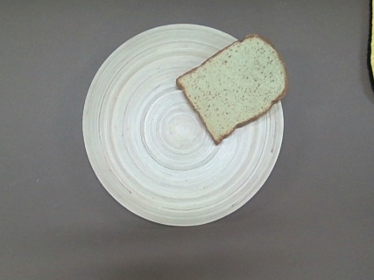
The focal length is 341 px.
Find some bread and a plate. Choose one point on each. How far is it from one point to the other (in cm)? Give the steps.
Bread: pixel (233, 87), depth ≈ 49.7 cm
Plate: pixel (159, 149), depth ≈ 54.0 cm
Gap in the image plane ≈ 14.0 cm
Depth gap = 54.0 - 49.7 = 4.3 cm
Distance = √(gap in the image plane² + depth gap²) = √(14.0² + 4.3²) = 14.6 cm
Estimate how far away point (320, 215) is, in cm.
55.9
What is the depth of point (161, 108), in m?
0.534
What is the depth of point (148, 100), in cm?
52.9
